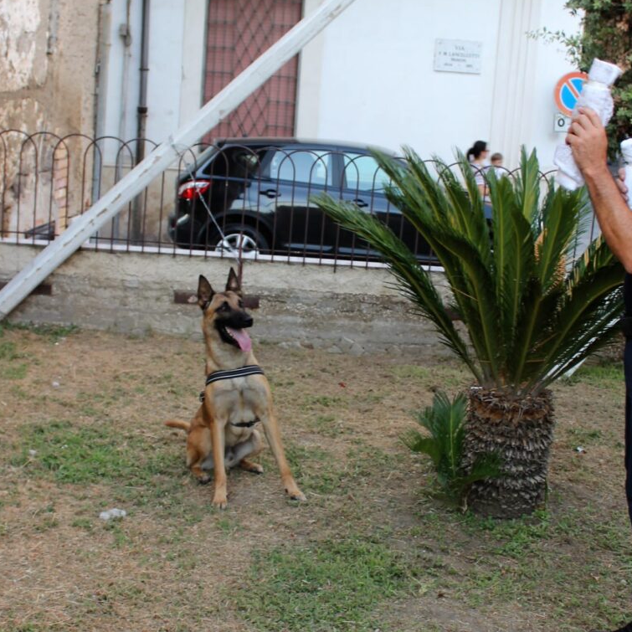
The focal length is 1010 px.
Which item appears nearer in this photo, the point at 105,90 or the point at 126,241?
the point at 126,241

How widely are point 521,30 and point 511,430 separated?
10.4 metres

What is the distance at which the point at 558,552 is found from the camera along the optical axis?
184 inches

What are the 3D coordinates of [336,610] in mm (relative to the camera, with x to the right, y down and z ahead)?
(80, 1179, 4029)

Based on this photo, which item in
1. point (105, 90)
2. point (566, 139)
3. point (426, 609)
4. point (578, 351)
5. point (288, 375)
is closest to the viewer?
point (566, 139)

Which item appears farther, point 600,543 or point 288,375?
point 288,375

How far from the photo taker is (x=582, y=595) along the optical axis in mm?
4278

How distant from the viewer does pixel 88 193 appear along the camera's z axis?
39.5 feet

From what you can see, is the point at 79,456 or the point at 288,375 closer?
the point at 79,456

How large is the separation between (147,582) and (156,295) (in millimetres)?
4220

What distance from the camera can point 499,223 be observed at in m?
4.61

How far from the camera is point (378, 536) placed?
15.6 feet

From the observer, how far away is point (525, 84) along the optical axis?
1422 centimetres

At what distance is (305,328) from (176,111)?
7087 mm

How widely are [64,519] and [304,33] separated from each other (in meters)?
4.17

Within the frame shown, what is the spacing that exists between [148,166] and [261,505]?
3.39 m

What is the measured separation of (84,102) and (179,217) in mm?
2842

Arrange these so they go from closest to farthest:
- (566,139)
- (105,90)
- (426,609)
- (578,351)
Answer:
1. (566,139)
2. (426,609)
3. (578,351)
4. (105,90)

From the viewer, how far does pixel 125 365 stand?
24.2 feet

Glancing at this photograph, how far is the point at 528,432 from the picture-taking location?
4837mm

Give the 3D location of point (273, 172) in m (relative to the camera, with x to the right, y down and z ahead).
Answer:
(-0.44, -1.47, 10.24)

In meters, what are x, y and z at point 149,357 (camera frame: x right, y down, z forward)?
(-1.26, 0.32, 7.61)

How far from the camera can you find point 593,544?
4789 millimetres
